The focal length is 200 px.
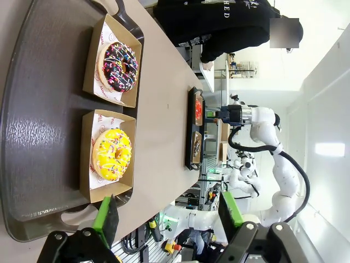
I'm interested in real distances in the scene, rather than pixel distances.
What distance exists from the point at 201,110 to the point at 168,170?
1.405 feet

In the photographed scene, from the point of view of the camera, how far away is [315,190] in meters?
2.791

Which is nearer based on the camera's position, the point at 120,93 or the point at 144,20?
the point at 120,93

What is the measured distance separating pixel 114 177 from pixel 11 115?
20.5cm

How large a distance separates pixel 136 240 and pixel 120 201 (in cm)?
50.1

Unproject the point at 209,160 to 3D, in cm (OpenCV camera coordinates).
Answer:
(52.7, 40.0, 295.6)

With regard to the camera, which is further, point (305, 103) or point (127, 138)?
point (305, 103)

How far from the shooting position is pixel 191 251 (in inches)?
124.54

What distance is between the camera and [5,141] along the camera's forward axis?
0.170 metres

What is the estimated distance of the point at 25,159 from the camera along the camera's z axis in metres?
0.199

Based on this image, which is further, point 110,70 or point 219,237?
point 219,237

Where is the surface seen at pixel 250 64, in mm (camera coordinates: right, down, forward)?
(1950, -1758, 4601)

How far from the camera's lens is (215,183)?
2.742m

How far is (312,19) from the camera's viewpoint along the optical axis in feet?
7.872

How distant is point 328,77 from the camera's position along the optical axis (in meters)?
2.556

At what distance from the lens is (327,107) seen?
2630 millimetres

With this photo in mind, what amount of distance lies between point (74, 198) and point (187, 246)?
3240 millimetres
